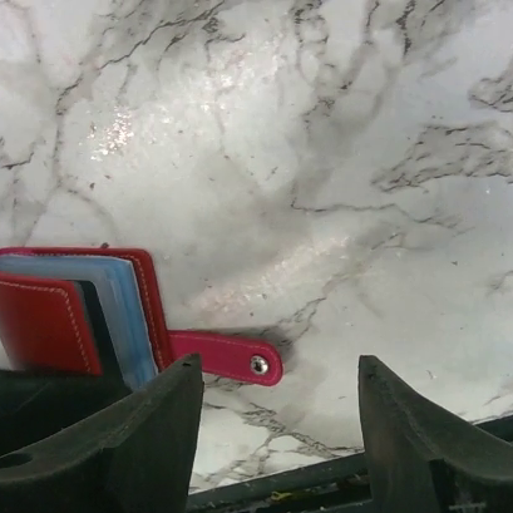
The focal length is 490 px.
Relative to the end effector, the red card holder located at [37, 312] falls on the left.
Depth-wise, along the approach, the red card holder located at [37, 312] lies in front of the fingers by 1.7 inches.
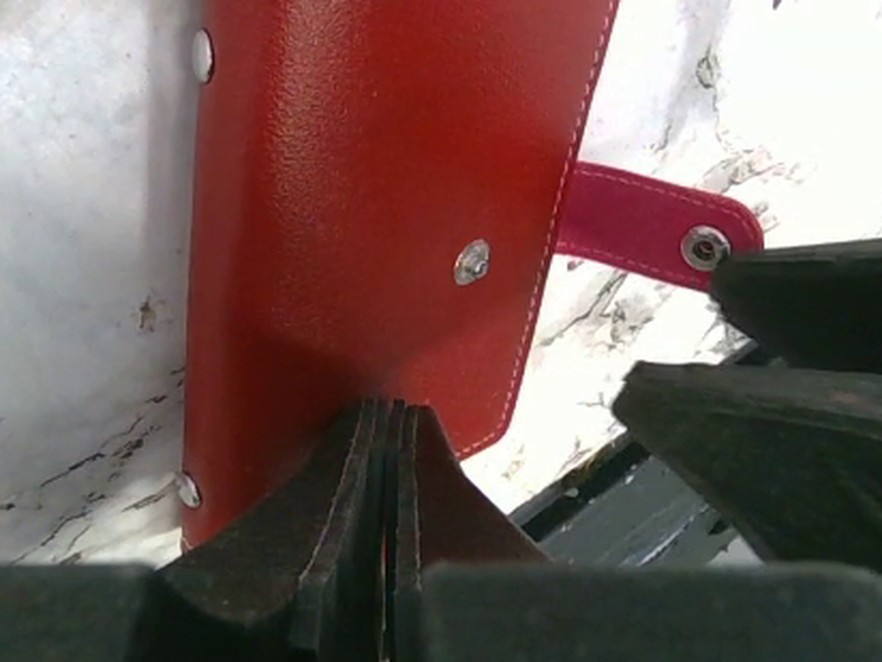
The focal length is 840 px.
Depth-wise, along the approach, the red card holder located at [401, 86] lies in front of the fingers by 0.7 inches.
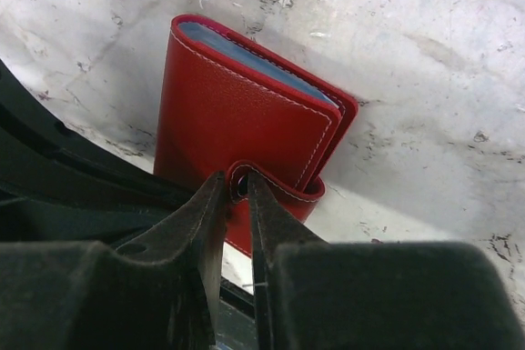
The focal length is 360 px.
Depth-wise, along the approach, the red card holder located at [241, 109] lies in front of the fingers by 0.4 inches.
